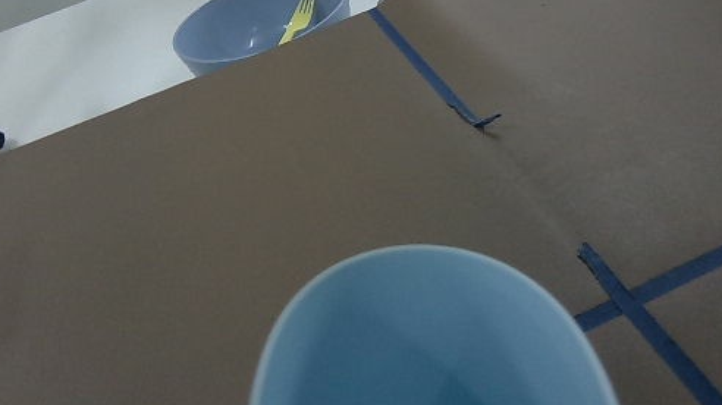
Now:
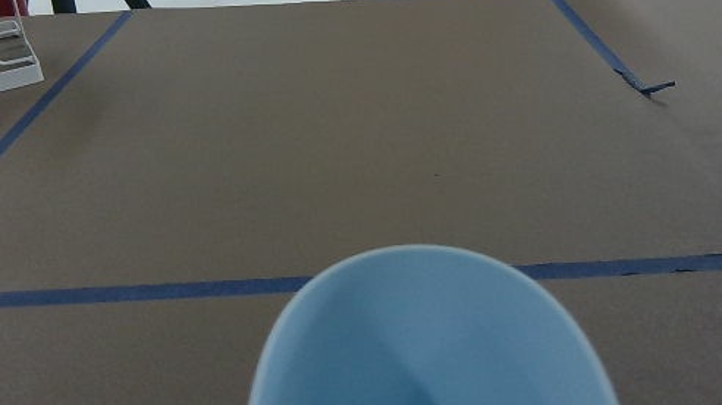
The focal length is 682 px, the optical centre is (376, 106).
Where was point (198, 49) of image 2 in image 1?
[43, 205]
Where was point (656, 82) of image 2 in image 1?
[486, 114]
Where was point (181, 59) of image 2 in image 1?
[28, 227]
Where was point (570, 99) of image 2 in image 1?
[413, 157]
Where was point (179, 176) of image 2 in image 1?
[63, 397]
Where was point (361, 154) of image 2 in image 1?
[234, 302]
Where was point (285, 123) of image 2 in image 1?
[152, 285]
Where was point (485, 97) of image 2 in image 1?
[336, 181]
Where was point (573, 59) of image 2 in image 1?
[408, 100]
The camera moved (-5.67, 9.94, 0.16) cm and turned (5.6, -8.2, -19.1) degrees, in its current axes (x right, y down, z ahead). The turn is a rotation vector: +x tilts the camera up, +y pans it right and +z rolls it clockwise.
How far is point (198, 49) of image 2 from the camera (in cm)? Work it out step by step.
In image 1: (43, 205)
Lens distortion: small
With the camera's turn undone = (43, 205) rotated by (-5.6, 8.2, 19.1) degrees = (129, 171)
Disparity in y = 171 − 49 = 122 px
Pixels from centre = 171 − 106 = 65 px
Depth = (focal length × move down − pixels from centre × move ahead) / disparity = (682 × 9.94 − 65 × 0.16) / 122 = (6779.08 − 10.4) / 122 = 6768.68 / 122 = 55.5 cm
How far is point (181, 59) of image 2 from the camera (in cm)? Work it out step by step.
In image 1: (28, 227)
Lens distortion: small
With the camera's turn undone = (28, 227) rotated by (-5.6, 8.2, 19.1) degrees = (109, 186)
Disparity in y = 186 − 59 = 127 px
Pixels from centre = 186 − 106 = 80 px
Depth = (focal length × move down − pixels from centre × move ahead) / disparity = (682 × 9.94 − 80 × 0.16) / 127 = (6779.08 − 12.8) / 127 = 6766.28 / 127 = 53.3 cm
